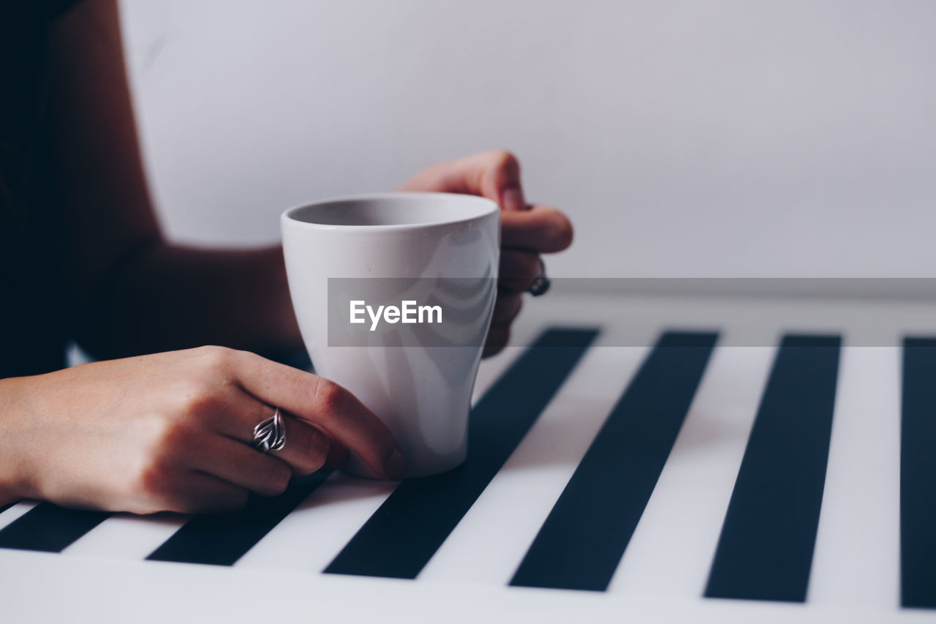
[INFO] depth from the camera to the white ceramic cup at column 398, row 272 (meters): 0.47
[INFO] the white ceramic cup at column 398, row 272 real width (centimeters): 8
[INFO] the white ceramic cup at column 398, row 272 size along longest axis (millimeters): 110
